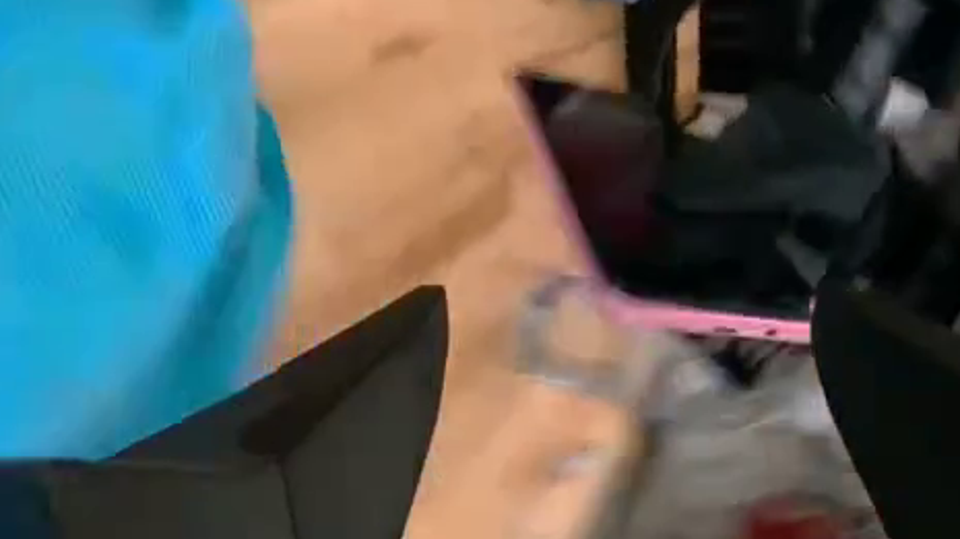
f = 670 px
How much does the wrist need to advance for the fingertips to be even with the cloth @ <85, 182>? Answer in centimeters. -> Approx. 8.6 cm
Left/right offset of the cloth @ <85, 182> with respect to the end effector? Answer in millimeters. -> 153 mm left
